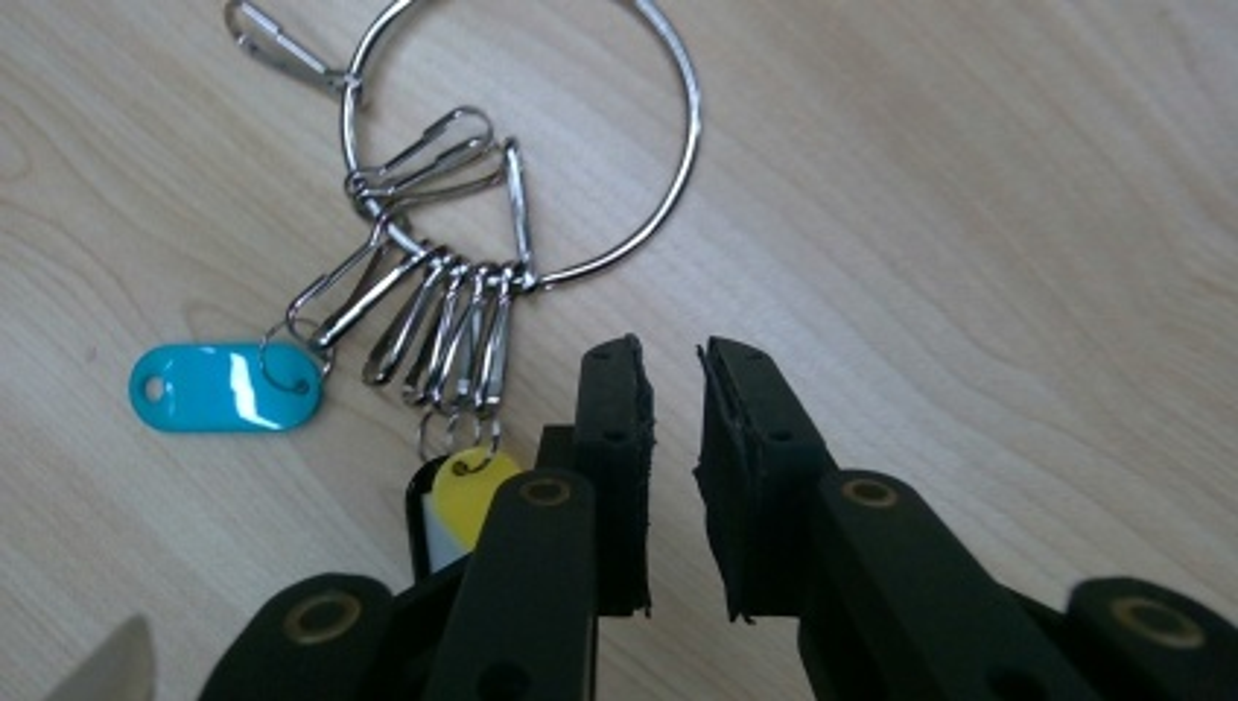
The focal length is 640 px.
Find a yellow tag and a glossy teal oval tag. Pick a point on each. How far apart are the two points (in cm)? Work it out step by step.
Yellow tag: at (465, 483), depth ≈ 14.7 cm
Glossy teal oval tag: at (202, 389), depth ≈ 15.0 cm
Offset in the image plane ≈ 6.7 cm
Depth offset = 15.0 - 14.7 = 0.3 cm
Total distance = √(offset in the image plane² + depth offset²) = √(6.7² + 0.3²) = 6.7 cm
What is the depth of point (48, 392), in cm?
15.4
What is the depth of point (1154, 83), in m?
0.166
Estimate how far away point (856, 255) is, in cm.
16.3
